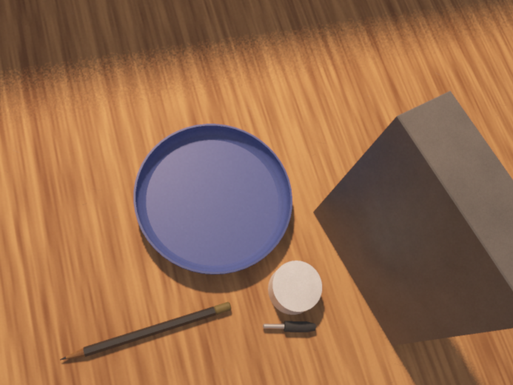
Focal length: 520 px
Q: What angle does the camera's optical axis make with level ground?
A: 69 degrees.
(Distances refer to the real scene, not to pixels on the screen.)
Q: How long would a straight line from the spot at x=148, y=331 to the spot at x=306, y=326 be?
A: 128 millimetres.
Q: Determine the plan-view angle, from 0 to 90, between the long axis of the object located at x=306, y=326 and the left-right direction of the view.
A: 1 degree.
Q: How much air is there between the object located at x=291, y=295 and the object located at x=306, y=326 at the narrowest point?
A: 6 millimetres.
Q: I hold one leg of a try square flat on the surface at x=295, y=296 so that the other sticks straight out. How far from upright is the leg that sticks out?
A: 0 degrees.
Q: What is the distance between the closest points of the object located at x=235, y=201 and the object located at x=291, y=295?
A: 15 millimetres.
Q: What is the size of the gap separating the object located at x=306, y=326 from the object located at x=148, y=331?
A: 29 millimetres.
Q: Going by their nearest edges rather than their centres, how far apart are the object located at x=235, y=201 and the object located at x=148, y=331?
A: 23 millimetres.
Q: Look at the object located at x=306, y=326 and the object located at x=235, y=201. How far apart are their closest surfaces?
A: 47 millimetres.
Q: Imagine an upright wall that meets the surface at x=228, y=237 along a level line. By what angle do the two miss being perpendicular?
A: 0 degrees.
